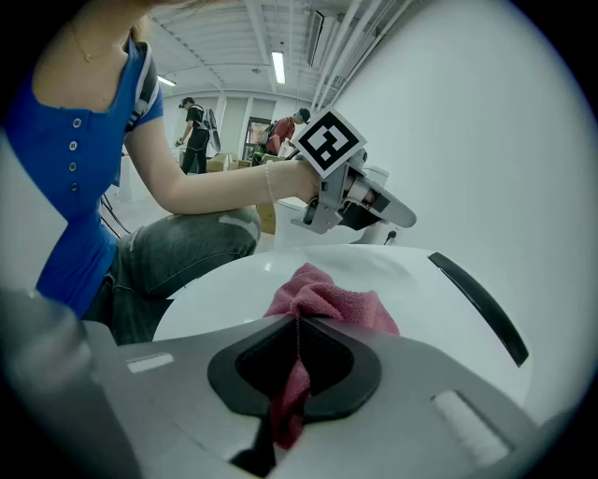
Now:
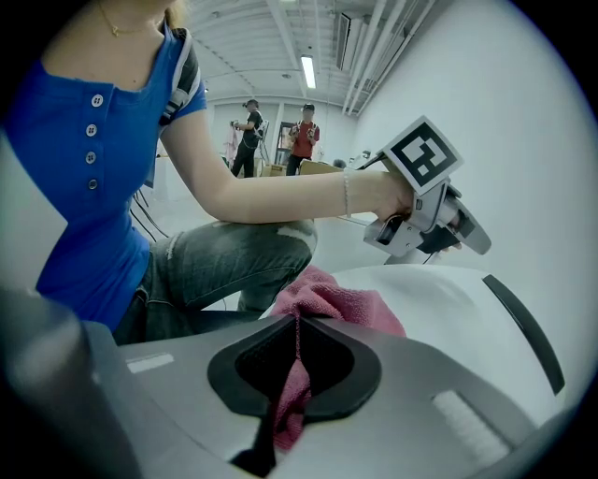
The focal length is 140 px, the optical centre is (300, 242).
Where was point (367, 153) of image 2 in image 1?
hidden
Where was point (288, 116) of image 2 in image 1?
[256, 111]
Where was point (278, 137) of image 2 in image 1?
[247, 133]
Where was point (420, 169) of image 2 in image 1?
[322, 155]
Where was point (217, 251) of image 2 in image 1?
[169, 240]
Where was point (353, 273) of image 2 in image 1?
[280, 251]
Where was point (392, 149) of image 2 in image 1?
[300, 140]
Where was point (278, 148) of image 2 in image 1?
[246, 143]
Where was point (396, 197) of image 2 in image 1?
[310, 182]
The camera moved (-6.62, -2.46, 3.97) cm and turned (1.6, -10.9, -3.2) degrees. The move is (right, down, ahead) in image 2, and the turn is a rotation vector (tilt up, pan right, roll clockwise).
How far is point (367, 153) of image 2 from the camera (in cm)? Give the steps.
In image 1: hidden, so can't triangulate
Estimated depth: about 201.5 cm
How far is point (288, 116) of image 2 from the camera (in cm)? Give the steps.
In image 1: (256, 111)
Lens distortion: too large to triangulate
Estimated depth: about 350.2 cm
